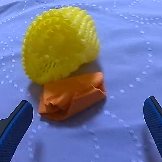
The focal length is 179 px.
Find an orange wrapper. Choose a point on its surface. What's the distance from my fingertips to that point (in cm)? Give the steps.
Where the fingertips would meet: at (85, 102), depth: about 13.1 cm
Orange wrapper: at (72, 95), depth: about 12.9 cm
Ahead = object depth - fingertip depth = 12.9 - 13.1 = -0.2 cm
Right of the fingertips: about -1.0 cm
Down from the fingertips: about -0.6 cm
Total distance = sqrt(ahead^2 + right^2 + down^2) = sqrt((-0.2)^2 + (-1.0)^2 + (-0.6)^2) = 1.2 cm
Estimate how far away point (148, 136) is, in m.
0.12
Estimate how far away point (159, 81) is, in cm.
14.8
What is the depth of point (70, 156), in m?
0.11
